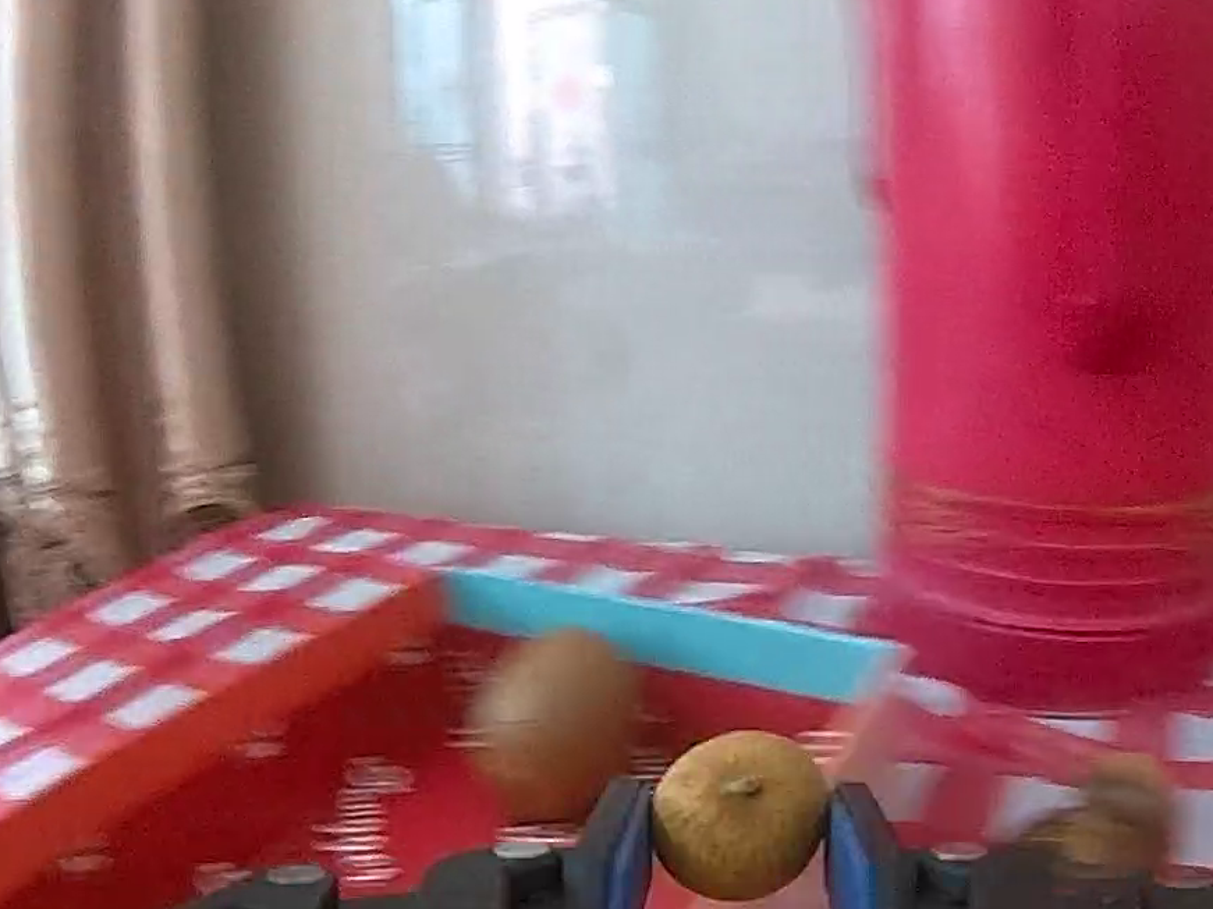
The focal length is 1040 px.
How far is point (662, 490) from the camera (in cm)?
57.0
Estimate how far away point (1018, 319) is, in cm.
31.6
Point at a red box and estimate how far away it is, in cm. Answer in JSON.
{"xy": [112, 795], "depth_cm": 23.2}
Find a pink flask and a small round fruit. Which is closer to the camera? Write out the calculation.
Pink flask: at (1059, 217), depth ≈ 29.4 cm
Small round fruit: at (741, 816), depth ≈ 11.7 cm
Comparison: 11.7 < 29.4
Closer to the camera: small round fruit
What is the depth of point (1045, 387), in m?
0.319
